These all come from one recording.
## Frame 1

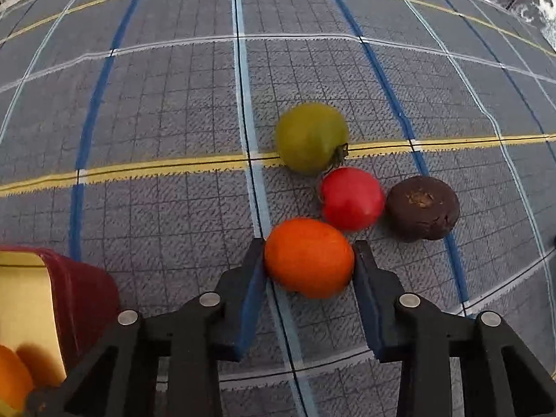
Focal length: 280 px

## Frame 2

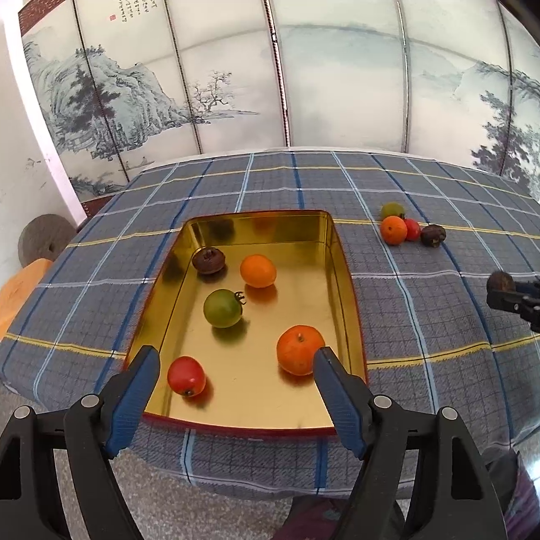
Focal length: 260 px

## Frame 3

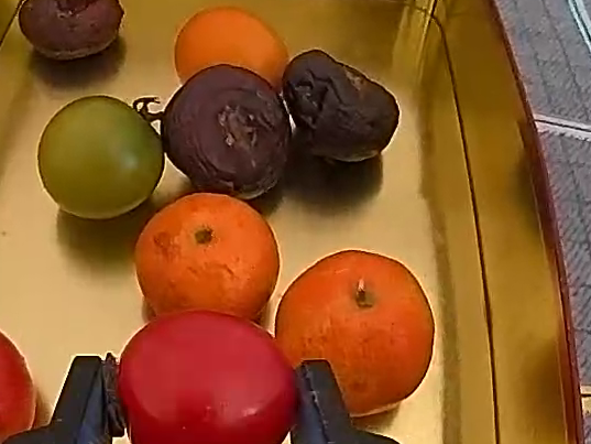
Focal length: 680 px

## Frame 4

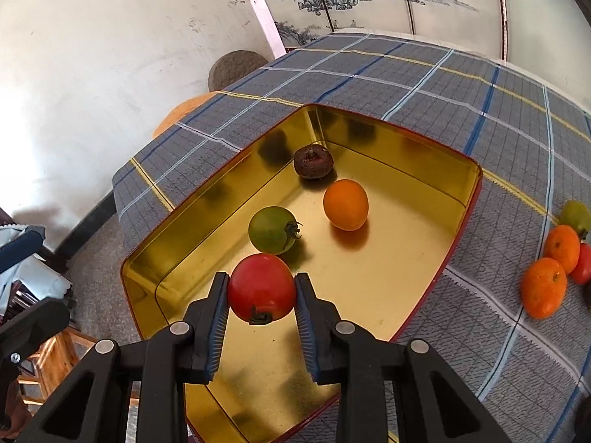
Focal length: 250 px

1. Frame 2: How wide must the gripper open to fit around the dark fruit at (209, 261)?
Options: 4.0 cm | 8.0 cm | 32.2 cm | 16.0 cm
4.0 cm
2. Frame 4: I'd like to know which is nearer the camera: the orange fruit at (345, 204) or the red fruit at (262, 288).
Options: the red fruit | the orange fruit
the red fruit
